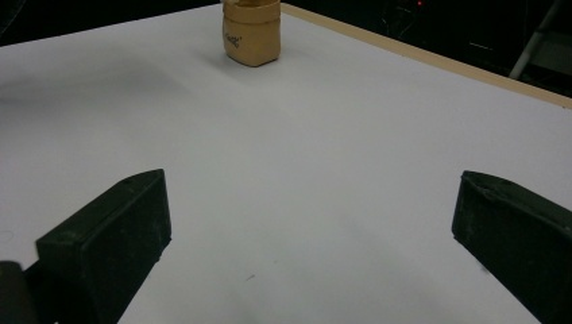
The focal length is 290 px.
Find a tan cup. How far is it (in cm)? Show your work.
Position in the image: (251, 23)
Endpoints: (223, 33), (279, 33)
Size in pixels = 279 - 223 = 56 px
Actual size ≈ 7.6 cm
Depth = focal length * actual size / size in pixels = 290 * 7.6 / 56 = 39.4 cm
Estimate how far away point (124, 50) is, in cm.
43.8
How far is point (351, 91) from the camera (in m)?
0.356
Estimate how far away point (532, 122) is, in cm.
31.0
